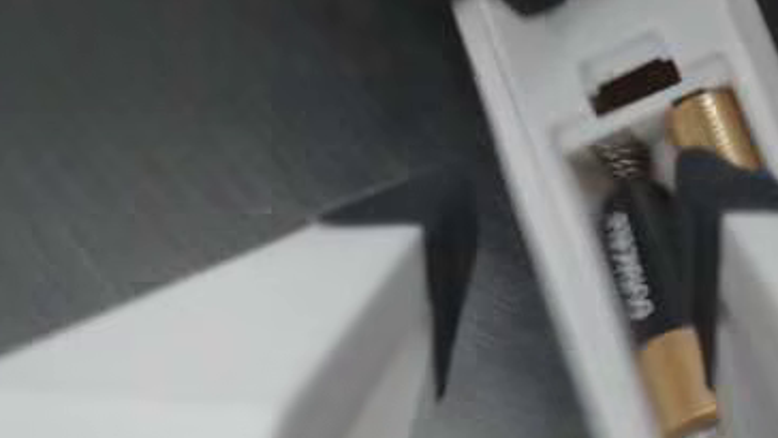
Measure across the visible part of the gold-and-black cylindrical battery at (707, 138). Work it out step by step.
Physical size: about 1.1 cm
Edge pixels: (683, 149), (746, 123)
Size in the image = sqrt((746 - 683)^2 + (149 - 123)^2) = 68 px
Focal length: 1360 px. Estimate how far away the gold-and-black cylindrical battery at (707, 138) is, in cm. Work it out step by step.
Distance = focal length * physical size / size in the image = 1360 * 1.1 / 68 = 22.0 cm
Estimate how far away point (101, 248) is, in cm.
28.2
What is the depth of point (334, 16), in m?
0.28
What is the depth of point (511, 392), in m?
0.24
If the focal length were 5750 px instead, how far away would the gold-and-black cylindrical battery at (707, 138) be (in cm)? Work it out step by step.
Distance = focal length * physical size / size in the image = 5750 * 1.1 / 68 = 93.0 cm
